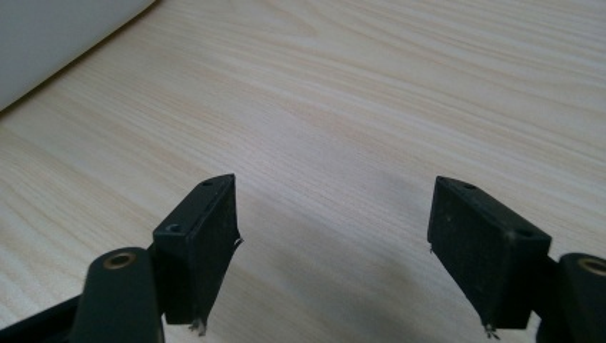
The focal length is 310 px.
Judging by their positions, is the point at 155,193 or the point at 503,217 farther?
the point at 155,193

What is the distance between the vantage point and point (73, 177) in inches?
5.61

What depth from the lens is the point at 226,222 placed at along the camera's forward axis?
86mm

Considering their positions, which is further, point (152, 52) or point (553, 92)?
point (152, 52)

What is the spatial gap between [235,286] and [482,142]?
128 millimetres

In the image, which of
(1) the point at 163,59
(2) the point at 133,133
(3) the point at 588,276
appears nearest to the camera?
(3) the point at 588,276

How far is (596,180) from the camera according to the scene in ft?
0.443

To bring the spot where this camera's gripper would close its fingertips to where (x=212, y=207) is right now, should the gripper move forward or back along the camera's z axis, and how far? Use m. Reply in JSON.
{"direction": "back", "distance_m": 0.036}

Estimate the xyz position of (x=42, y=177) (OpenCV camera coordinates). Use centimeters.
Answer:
(-12.1, 0.3, 14.3)

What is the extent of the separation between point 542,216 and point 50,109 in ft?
0.789

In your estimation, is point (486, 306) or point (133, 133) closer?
point (486, 306)

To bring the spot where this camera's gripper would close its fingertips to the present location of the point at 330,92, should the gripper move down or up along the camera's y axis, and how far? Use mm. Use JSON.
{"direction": "up", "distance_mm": 48}

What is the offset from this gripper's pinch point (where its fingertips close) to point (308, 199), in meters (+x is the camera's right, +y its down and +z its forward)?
(-0.006, 0.006, 0.023)

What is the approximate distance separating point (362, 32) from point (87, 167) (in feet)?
0.534

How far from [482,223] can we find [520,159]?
0.091m

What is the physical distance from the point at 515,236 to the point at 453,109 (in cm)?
10.6

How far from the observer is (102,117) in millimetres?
159

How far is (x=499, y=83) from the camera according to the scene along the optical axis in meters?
0.162

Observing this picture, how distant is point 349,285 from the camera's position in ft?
0.387

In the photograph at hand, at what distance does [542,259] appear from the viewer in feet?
0.213

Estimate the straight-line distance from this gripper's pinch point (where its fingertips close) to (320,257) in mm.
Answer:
30

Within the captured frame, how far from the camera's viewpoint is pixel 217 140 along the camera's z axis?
150mm

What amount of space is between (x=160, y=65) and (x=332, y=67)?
97mm

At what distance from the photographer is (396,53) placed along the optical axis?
0.174 m

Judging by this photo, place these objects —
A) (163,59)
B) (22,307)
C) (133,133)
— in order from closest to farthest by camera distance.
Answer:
1. (22,307)
2. (133,133)
3. (163,59)

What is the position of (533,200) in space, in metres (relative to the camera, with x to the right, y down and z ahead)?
(0.099, 0.013, 0.132)

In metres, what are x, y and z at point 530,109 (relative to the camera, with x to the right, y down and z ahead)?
(0.114, -0.031, 0.154)
